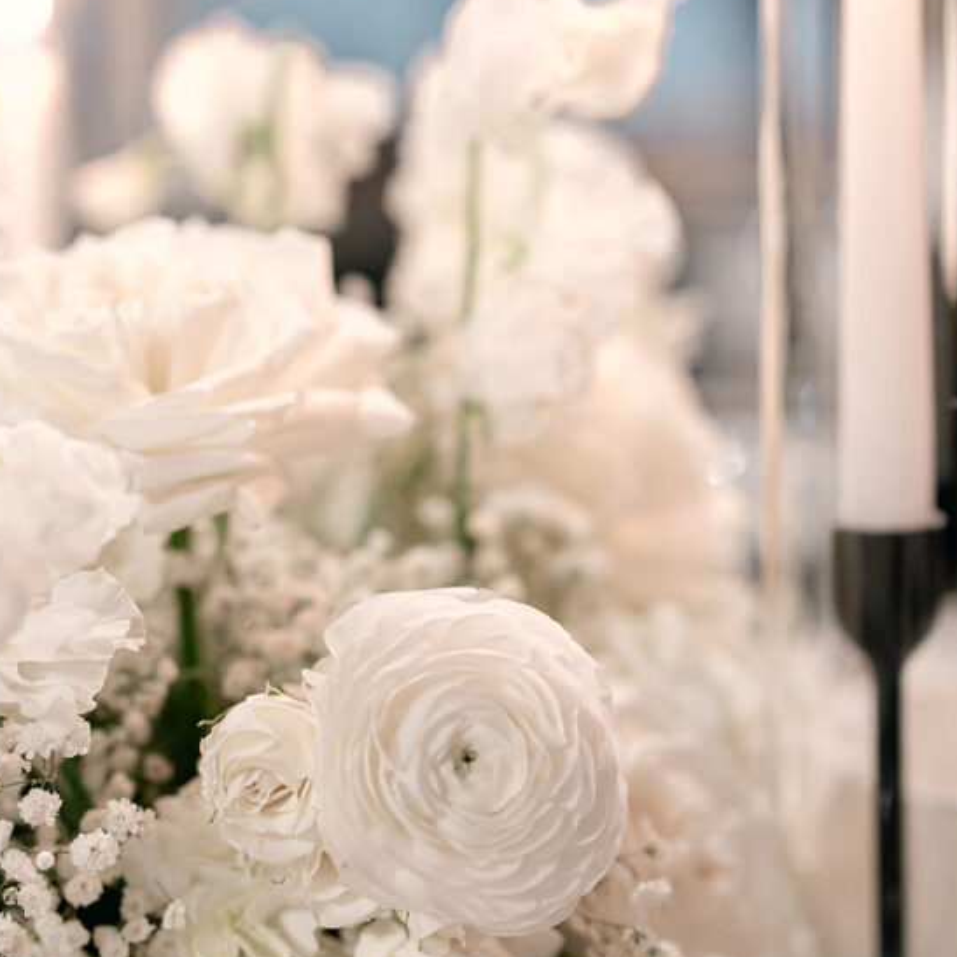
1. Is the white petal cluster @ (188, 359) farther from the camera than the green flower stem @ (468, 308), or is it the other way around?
The green flower stem sits farther back.
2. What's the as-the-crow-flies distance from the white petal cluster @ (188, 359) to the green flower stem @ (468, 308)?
approx 13.9 cm
